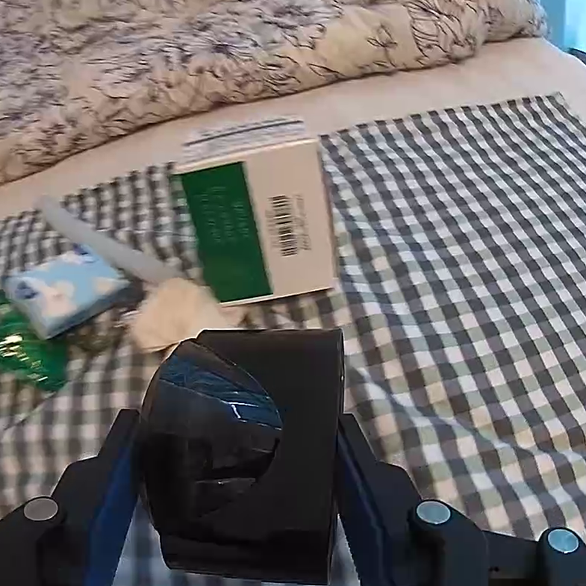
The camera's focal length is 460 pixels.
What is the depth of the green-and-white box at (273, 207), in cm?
24.4
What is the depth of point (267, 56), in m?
0.47
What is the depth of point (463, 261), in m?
0.28
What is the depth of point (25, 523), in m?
0.07
